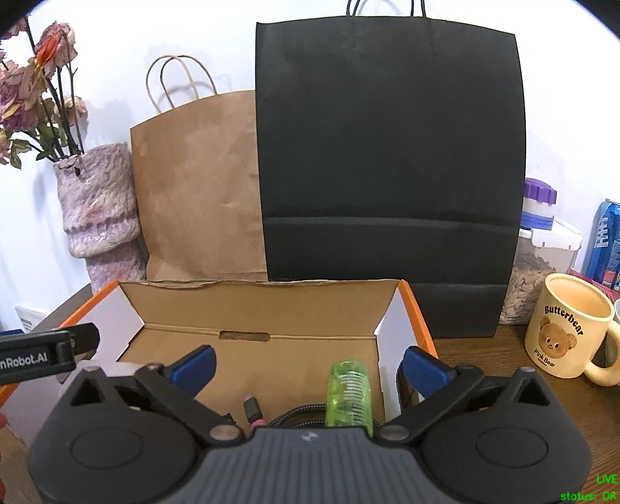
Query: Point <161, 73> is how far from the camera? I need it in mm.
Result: 284 mm
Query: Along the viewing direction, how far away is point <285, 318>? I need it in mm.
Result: 293 mm
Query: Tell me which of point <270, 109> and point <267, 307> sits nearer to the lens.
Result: Point <270, 109>
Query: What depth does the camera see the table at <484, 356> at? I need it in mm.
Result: 252 mm
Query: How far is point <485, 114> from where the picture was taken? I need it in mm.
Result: 186 mm
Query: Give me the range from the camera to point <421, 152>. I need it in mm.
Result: 217 mm
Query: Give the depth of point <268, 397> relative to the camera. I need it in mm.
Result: 233 mm
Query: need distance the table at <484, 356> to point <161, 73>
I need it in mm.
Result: 535 mm
